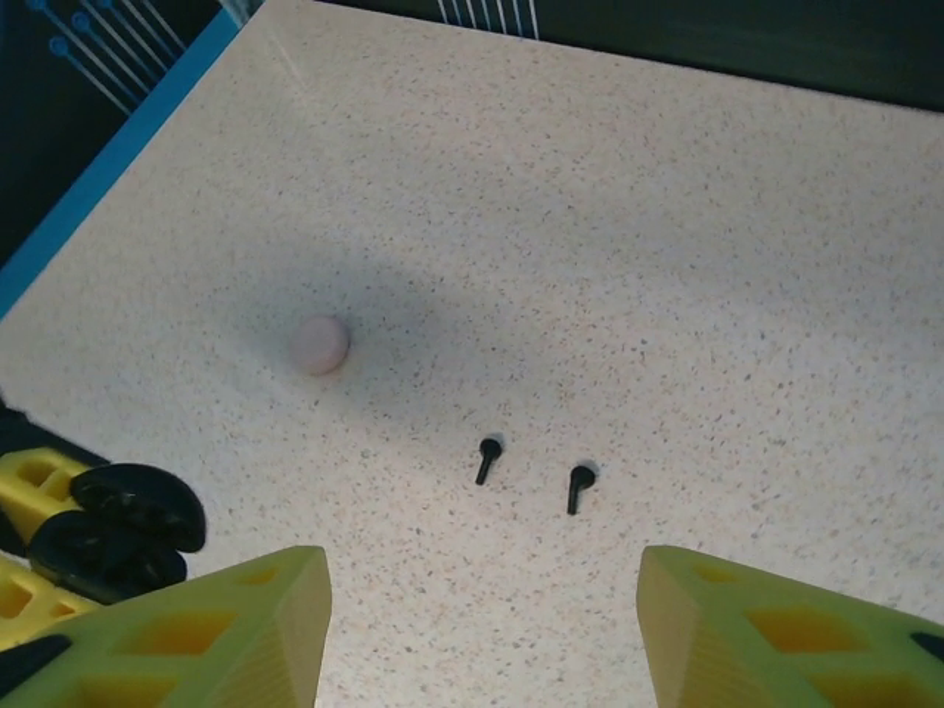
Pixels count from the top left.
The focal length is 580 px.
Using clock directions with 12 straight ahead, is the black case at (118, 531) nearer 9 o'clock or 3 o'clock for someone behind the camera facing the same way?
9 o'clock
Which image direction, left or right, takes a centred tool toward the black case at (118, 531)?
Left
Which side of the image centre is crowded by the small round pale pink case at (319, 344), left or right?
Left
